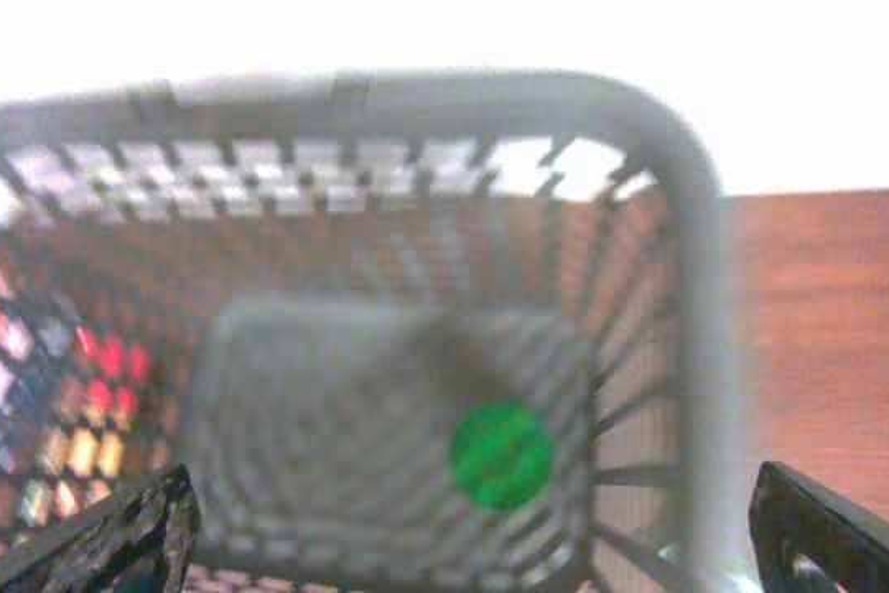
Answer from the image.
What direction, left or right, puts the gripper in line with the basket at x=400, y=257? Answer: left
After going 700mm forward, am I still short of the basket? Answer: no
